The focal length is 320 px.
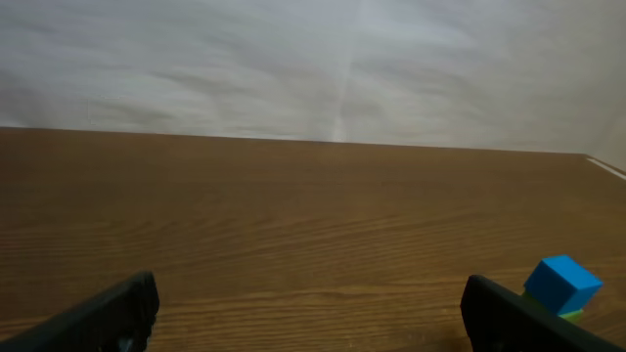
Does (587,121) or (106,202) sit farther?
(587,121)

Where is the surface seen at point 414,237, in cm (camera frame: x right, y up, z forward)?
(14.9, -8.3, 43.5)

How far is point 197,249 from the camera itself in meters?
0.353

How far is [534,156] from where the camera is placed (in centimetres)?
81.9

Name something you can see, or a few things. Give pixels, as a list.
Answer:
- blue cube (560,284)

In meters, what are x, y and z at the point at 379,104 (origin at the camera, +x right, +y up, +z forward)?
(0.155, 0.154, 0.671)

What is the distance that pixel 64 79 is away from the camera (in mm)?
514

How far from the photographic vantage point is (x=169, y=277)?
31.5 cm

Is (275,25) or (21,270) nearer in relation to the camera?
(21,270)

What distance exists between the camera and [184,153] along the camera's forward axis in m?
0.543

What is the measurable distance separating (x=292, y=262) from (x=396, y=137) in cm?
46.7

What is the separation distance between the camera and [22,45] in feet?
1.570

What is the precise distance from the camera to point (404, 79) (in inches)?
25.81

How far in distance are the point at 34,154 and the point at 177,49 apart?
270 mm

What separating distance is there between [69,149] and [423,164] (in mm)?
639

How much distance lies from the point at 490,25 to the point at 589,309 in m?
0.536

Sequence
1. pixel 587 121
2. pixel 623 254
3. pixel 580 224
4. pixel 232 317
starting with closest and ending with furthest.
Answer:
1. pixel 232 317
2. pixel 623 254
3. pixel 580 224
4. pixel 587 121

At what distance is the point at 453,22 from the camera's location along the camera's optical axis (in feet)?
2.020
